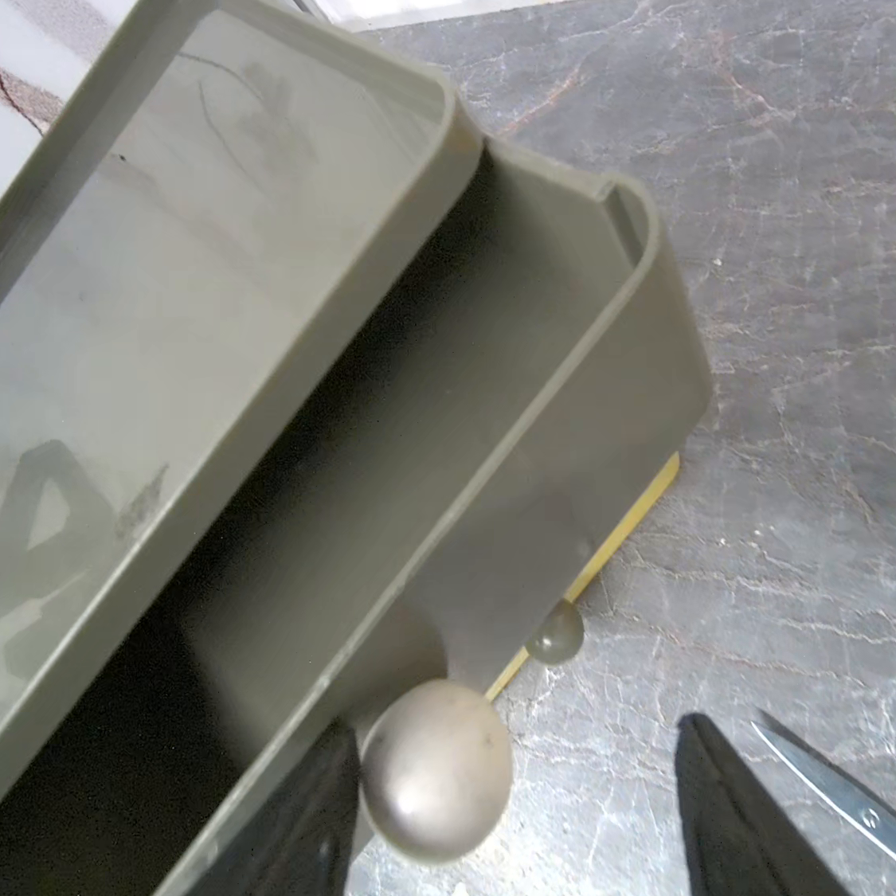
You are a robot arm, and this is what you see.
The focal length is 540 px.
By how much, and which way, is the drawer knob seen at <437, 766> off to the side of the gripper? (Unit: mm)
left by 11
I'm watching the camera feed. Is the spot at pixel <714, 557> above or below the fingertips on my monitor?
above
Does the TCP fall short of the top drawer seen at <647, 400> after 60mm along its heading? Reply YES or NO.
NO
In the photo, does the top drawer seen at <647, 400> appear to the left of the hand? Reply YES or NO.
NO
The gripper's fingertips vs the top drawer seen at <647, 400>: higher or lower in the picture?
lower
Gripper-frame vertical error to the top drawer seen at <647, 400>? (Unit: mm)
up by 51
